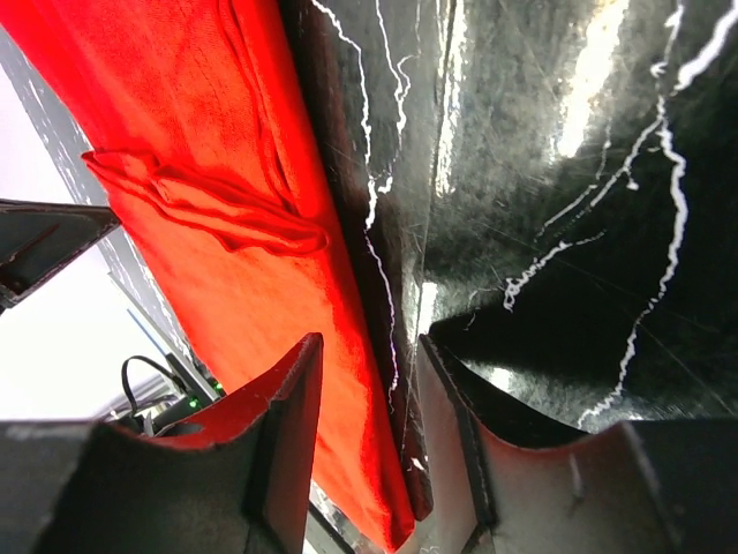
From where the camera is, is point column 215, row 90 the more distant one compared to point column 382, row 129? Answer: Yes
how much deeper in the frame is point column 197, row 329 than point column 379, row 50
(Unit: inches) No need to be exact. Leave out the unit. Answer: 9
Looking at this photo, is point column 578, row 112 or point column 326, row 493 farther from where the picture was taken? Answer: point column 326, row 493
